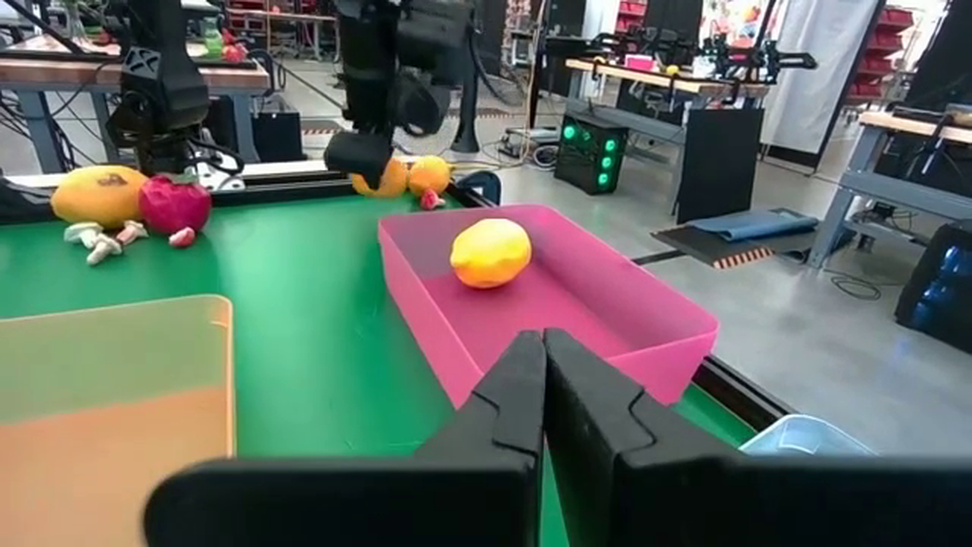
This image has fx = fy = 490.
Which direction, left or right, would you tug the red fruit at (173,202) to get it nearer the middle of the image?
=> Right.
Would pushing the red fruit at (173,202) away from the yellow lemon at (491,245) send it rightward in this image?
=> No.
